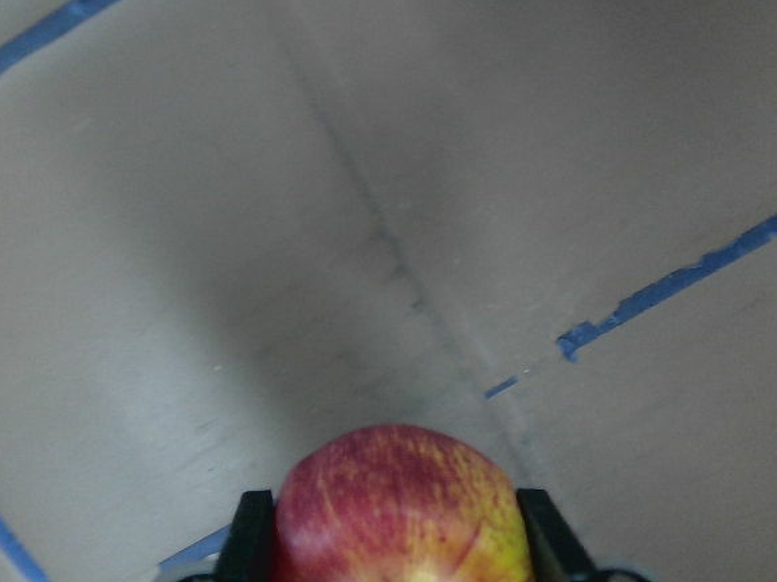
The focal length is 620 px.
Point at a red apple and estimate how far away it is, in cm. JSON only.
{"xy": [399, 519], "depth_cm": 13.2}
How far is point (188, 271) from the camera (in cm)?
28.2
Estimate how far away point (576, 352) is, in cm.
29.6
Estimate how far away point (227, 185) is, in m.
0.275
